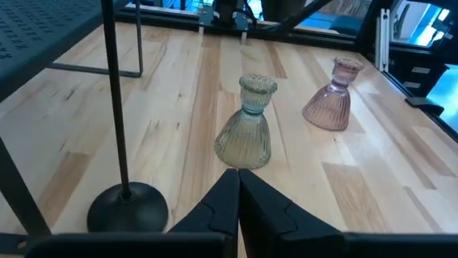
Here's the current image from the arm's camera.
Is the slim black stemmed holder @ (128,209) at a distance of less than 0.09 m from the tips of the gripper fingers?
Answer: no
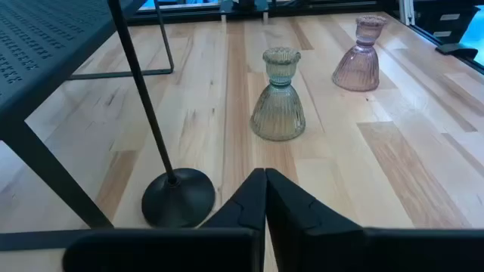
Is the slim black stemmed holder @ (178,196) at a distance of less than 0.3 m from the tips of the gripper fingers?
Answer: yes
